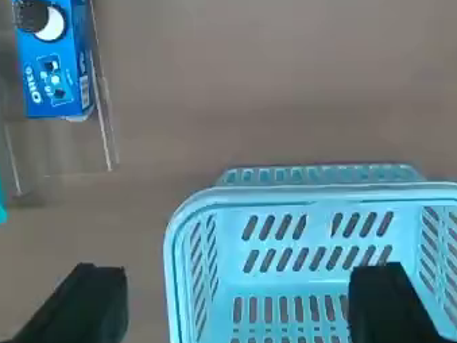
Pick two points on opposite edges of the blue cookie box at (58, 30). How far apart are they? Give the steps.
Actual size ~ 6.9 cm
Opposite edges: (17, 33), (87, 29)
Apparent size = sqrt((87 - 17)**2 + (33 - 29)**2) = 70 px
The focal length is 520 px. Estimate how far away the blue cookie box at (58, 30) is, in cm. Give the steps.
Depth = focal length * actual size / apparent size = 520 * 6.9 / 70 = 51.3 cm
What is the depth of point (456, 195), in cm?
47.8
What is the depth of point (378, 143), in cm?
65.3
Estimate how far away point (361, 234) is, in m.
0.676
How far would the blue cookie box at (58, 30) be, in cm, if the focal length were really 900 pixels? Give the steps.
Depth = focal length * actual size / apparent size = 900 * 6.9 / 70 = 88.7 cm
